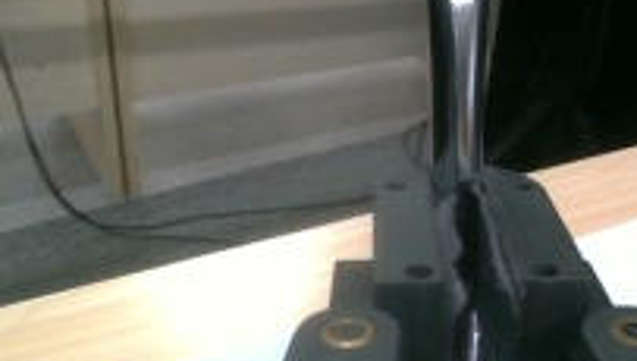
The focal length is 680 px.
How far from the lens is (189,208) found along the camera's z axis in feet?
5.32

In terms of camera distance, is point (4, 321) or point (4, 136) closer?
point (4, 321)

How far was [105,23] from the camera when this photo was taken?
1.34 meters

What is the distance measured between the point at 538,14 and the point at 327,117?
25.88 inches

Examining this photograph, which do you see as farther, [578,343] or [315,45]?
[315,45]

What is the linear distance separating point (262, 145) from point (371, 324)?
5.613 ft

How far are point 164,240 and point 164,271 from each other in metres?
1.12

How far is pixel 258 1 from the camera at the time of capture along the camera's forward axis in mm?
1490

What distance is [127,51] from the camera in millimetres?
1414

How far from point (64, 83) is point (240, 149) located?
494mm

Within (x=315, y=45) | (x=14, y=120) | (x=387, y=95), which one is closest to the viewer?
(x=14, y=120)

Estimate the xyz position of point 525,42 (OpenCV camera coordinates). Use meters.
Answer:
(0.433, -0.289, 1.383)

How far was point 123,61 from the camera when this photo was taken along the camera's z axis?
1418 mm

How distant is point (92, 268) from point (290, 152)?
0.60m

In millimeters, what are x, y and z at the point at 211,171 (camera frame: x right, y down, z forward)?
(-259, -23, 1714)

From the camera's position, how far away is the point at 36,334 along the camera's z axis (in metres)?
0.39

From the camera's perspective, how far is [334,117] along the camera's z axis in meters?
1.83

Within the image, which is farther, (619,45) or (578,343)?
(619,45)

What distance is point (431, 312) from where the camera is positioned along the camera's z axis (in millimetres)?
78

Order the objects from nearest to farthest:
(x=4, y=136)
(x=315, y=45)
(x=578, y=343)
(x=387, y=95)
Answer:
(x=578, y=343) → (x=4, y=136) → (x=315, y=45) → (x=387, y=95)

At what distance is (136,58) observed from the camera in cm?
142.9

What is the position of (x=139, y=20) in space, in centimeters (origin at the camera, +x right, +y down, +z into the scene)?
(-35.1, -31.8, 138.9)
